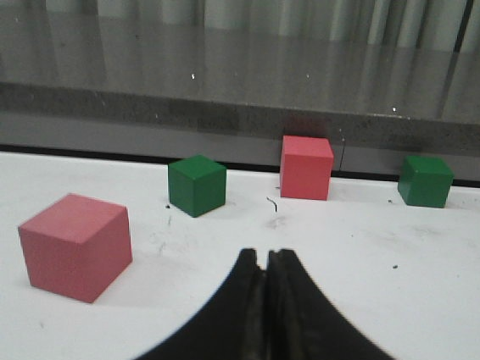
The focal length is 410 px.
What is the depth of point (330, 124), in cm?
55.4
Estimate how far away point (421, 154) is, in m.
0.57
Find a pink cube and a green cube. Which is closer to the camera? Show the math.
Pink cube: pixel (76, 241), depth ≈ 31.6 cm
Green cube: pixel (197, 180), depth ≈ 44.8 cm
Comparison: 31.6 < 44.8
Closer to the camera: pink cube
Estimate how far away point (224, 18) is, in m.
1.09
